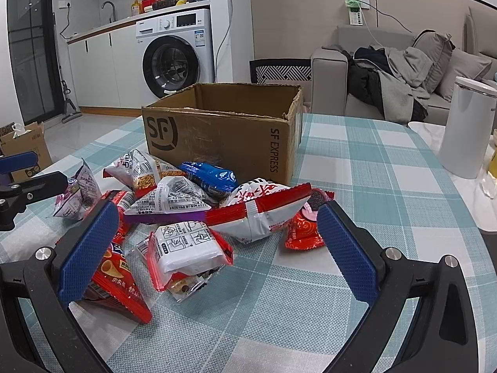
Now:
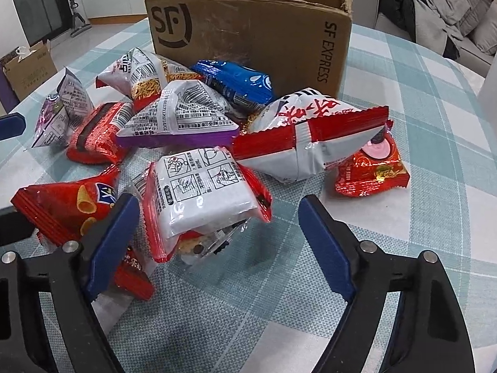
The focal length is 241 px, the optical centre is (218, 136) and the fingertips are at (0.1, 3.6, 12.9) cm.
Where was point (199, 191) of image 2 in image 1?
[185, 245]
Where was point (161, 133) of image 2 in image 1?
[158, 212]
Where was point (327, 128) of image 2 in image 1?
[268, 203]
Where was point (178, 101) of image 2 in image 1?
[169, 191]
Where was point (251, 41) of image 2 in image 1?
[221, 146]
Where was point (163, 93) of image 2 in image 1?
[159, 185]
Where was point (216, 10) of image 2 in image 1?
[195, 123]
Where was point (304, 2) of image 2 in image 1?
[255, 116]
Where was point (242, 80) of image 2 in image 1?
[213, 176]
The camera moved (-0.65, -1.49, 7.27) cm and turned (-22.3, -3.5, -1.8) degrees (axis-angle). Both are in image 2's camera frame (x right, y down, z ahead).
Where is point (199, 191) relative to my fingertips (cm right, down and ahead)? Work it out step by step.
Match in image 1: (185, 245)
Lens distortion: too large to triangulate
Depth ≈ 11.7 cm
Right of the camera = (x − centre x) × depth / focal length = (199 − 218) × 11.7 / 241 = -0.9 cm
Down from the camera = (y − centre y) × depth / focal length = (191 − 136) × 11.7 / 241 = 2.7 cm
Offset = (right, down, depth) − fingertips = (-0.9, 2.7, 11.7) − (0.1, 3.6, 12.9) = (-1.0, -0.9, -1.2) cm
Between the fingers? maybe
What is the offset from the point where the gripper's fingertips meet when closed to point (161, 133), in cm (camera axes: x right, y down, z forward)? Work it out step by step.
Match in image 1: (158, 212)
Lens distortion: too large to triangulate
Depth ≈ 15.8 cm
Right of the camera = (x − centre x) × depth / focal length = (161 − 218) × 15.8 / 241 = -3.7 cm
Down from the camera = (y − centre y) × depth / focal length = (133 − 136) × 15.8 / 241 = -0.2 cm
Offset = (right, down, depth) − fingertips = (-3.7, -0.2, 15.8) − (0.1, 3.6, 12.9) = (-3.8, -3.8, 2.9) cm
Between the fingers? no
